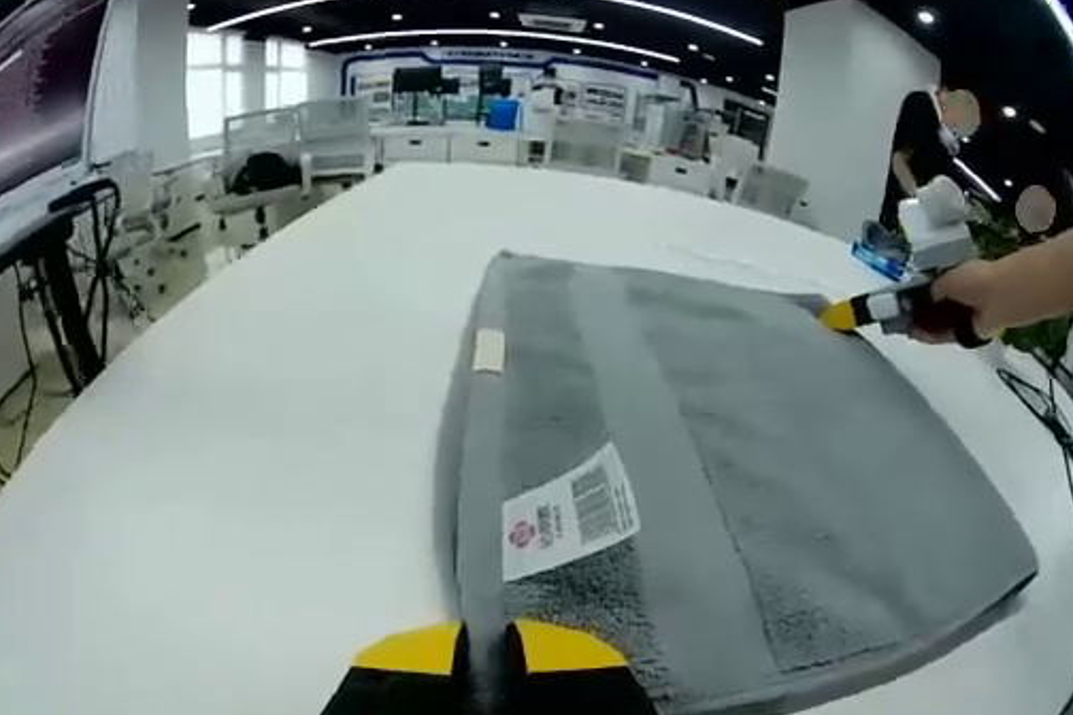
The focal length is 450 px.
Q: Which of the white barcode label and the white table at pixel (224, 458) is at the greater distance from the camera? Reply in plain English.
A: That would be the white table.
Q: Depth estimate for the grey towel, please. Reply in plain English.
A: The camera is 181 mm from the grey towel.
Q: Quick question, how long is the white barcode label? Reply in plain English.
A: 44 mm.
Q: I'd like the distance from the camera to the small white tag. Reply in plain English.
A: 235 mm or so.
